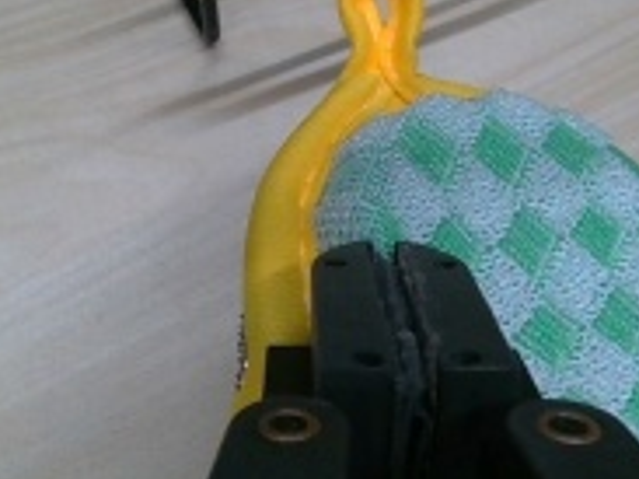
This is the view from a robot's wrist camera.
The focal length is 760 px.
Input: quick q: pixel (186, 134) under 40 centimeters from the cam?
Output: yes
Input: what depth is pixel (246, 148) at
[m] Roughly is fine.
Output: 0.19 meters
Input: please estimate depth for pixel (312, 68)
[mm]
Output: 203 millimeters
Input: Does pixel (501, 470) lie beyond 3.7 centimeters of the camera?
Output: yes
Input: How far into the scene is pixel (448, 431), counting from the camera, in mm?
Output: 80 millimeters
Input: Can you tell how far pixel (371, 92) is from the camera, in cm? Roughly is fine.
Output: 16 centimeters
